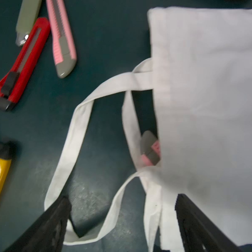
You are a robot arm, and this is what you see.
### need to line the fingers up with the pouch at x=230, y=109, which way, left or right?
I'd say right.

### In the tool frame, what's the up-or-down component of the offset to the pouch at x=230, y=109 from the tool axis?
Offset is 2.4 cm up.

### how much further does the gripper need to advance to be level with the pouch at x=230, y=109
10.9 cm from the fingertips.

